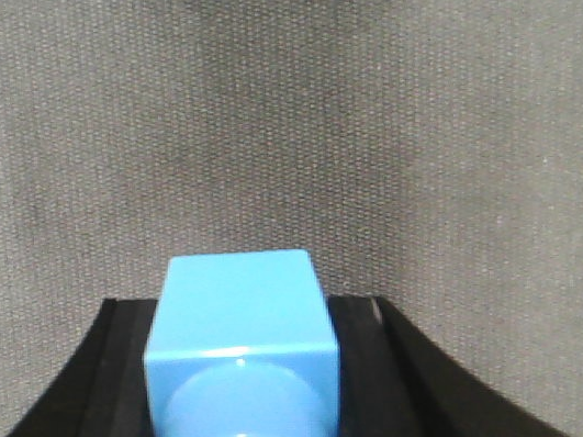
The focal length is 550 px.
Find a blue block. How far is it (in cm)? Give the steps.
Position in the image: (240, 351)
Opposite edges: (144, 361), (337, 361)
Span in pixels = 337 - 144 = 193 px
True span ≈ 2.9 cm
Depth = focal length * true span / span in pixels = 550 * 2.9 / 193 = 8.3 cm
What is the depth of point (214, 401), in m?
0.075
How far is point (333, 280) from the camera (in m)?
0.187
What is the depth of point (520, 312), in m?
0.185
